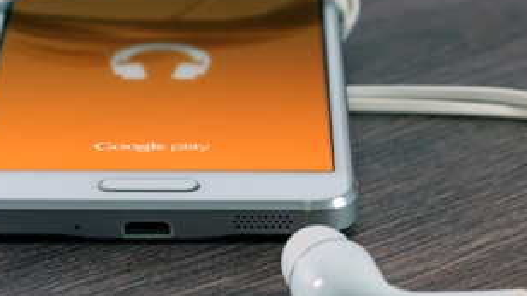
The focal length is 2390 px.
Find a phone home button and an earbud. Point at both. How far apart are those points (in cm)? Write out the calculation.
Phone home button: at (148, 185), depth ≈ 37.5 cm
Earbud: at (368, 293), depth ≈ 35.1 cm
Offset across the image ≈ 3.9 cm
Depth offset = 37.5 - 35.1 = 2.4 cm
Distance = √(offset across the image² + depth offset²) = √(3.9² + 2.4²) = 4.6 cm
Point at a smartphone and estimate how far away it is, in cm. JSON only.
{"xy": [156, 117], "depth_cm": 39.3}
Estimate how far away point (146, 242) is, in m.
0.376
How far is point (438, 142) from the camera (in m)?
0.413
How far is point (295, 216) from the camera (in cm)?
37.5
